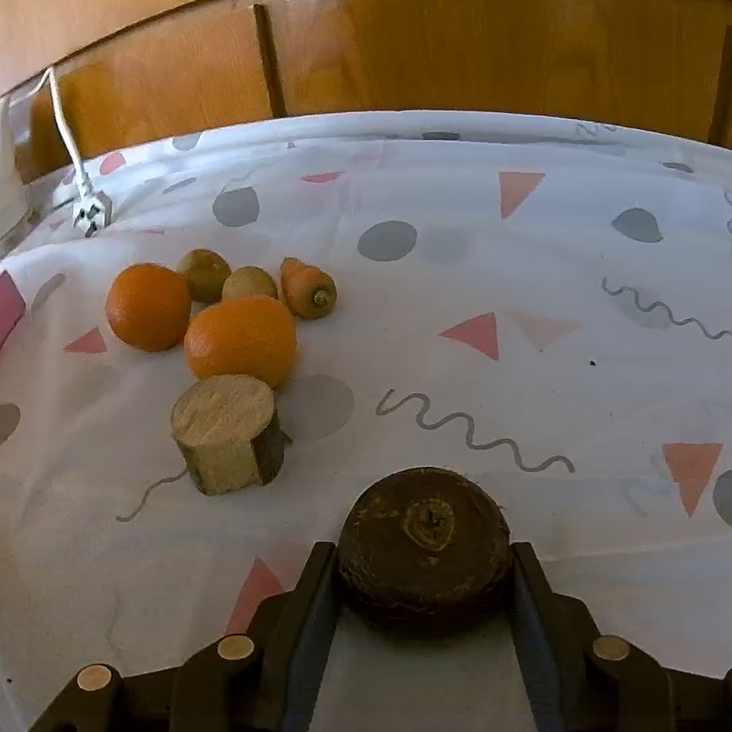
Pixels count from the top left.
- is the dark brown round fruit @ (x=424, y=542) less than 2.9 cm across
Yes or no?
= no
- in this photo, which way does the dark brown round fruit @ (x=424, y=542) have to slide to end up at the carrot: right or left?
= left
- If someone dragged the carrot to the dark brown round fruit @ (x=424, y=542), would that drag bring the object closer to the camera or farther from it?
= closer
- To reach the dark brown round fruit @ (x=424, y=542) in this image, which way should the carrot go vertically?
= down
